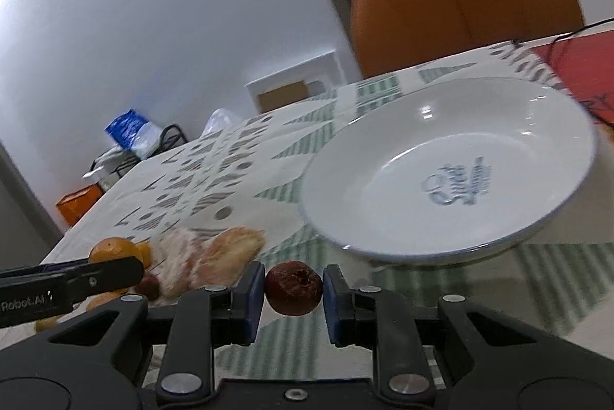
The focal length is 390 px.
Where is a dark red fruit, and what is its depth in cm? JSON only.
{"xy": [293, 288], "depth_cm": 12.4}
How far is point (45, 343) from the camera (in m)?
0.060
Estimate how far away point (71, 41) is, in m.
1.879
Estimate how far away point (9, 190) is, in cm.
228.6
